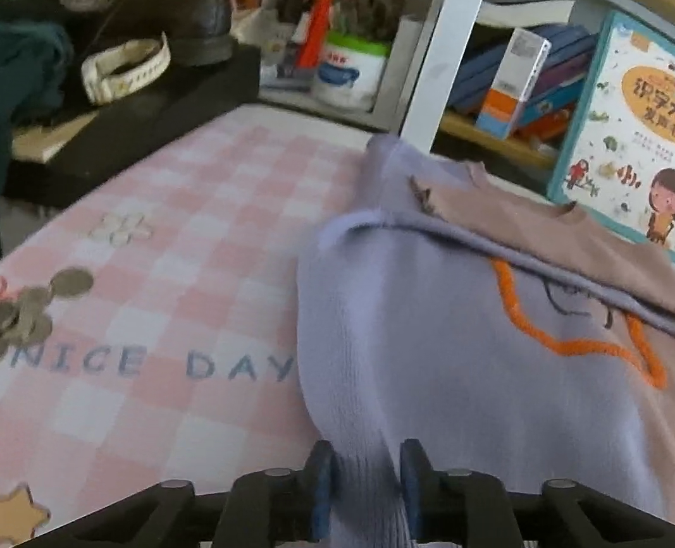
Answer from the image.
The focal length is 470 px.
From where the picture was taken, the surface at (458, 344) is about twenty-three centimetres away.
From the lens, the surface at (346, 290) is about twenty-four centimetres away.
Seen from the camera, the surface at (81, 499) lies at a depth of thirteen centimetres.
